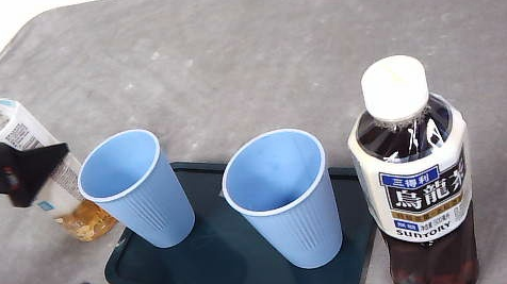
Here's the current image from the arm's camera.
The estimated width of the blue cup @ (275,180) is 7.2 centimeters.
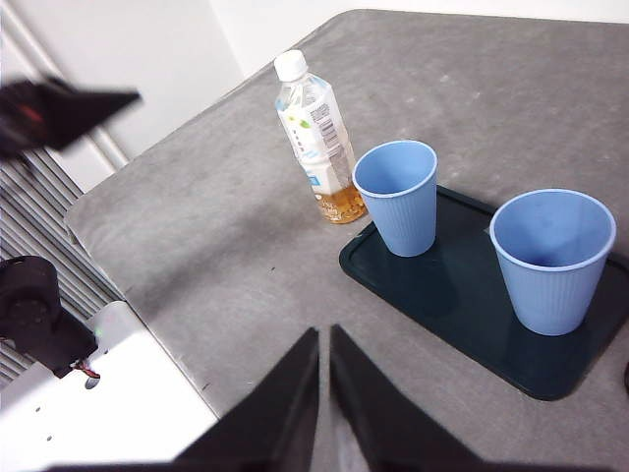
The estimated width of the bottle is 6.1 centimeters.
